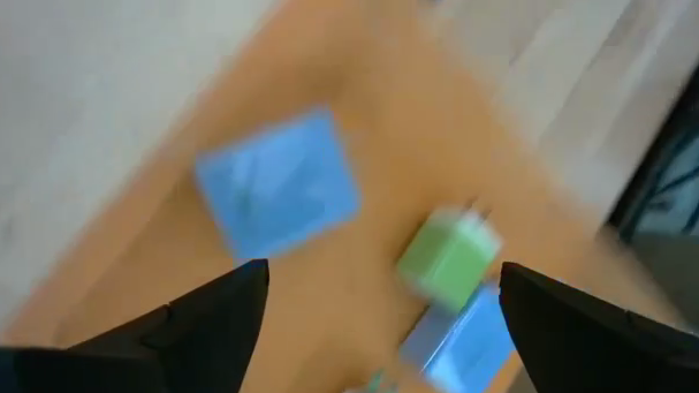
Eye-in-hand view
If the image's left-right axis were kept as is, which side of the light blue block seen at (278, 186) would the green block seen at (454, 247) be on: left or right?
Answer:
right
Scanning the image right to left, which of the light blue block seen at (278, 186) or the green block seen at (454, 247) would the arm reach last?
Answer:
the light blue block
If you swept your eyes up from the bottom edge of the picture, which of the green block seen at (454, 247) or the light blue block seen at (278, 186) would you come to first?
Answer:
the green block
